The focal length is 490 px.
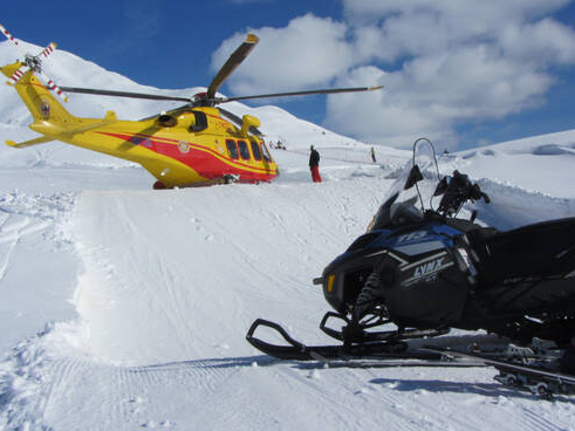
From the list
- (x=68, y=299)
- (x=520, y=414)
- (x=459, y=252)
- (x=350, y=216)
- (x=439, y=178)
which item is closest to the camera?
(x=520, y=414)

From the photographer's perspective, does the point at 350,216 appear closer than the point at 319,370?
No

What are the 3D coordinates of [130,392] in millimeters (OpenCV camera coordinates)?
(-951, 1079, 3049)

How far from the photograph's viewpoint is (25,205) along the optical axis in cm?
885

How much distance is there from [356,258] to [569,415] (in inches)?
57.0

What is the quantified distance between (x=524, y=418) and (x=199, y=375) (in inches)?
80.1

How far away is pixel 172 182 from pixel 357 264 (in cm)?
987

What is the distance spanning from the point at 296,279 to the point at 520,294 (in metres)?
4.50

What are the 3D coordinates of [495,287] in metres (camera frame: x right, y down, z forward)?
(1.30, 0.45, 3.02)

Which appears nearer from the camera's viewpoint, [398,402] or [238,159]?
[398,402]

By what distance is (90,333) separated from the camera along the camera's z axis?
4867 millimetres

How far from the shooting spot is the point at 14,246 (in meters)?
6.81

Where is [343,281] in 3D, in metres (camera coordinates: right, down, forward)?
(0.38, 0.44, 3.28)

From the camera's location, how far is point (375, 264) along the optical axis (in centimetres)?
315

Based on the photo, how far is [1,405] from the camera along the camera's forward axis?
290cm

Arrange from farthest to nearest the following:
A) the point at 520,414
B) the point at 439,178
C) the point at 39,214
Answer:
the point at 39,214 > the point at 439,178 > the point at 520,414

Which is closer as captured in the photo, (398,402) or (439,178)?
(398,402)

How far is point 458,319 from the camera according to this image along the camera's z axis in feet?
10.1

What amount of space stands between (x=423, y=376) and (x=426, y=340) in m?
0.74

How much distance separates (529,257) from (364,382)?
4.20 feet

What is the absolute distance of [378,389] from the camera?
2.90 meters

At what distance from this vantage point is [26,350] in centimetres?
369

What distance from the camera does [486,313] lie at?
120 inches
